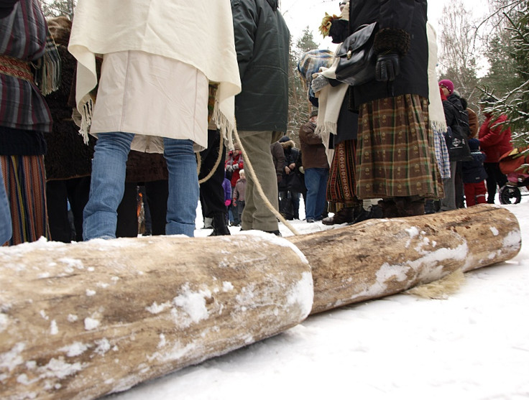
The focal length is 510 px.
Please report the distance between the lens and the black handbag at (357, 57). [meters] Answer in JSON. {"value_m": 2.649}
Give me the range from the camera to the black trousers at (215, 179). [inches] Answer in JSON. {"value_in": 114.6}
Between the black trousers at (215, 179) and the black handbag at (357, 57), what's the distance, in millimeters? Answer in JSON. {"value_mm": 1023}
